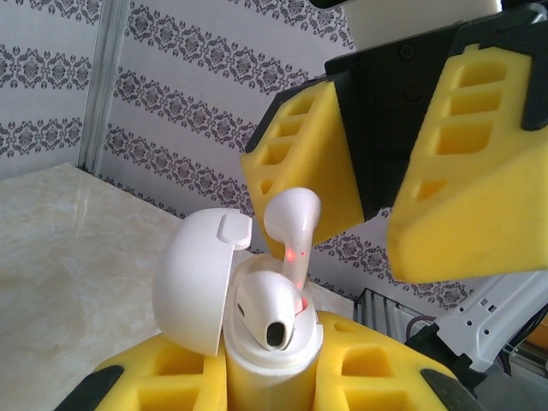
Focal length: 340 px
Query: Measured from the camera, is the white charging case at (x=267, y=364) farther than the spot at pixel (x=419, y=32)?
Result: No.
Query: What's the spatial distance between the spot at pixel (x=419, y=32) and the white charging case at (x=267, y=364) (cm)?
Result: About 12.6 cm.
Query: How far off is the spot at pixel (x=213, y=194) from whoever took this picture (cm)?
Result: About 78.2 cm.
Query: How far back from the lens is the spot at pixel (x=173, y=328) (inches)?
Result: About 2.4 in.
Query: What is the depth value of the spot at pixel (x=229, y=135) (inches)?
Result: About 28.7 in.
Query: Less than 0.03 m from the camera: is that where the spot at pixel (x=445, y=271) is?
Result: No.
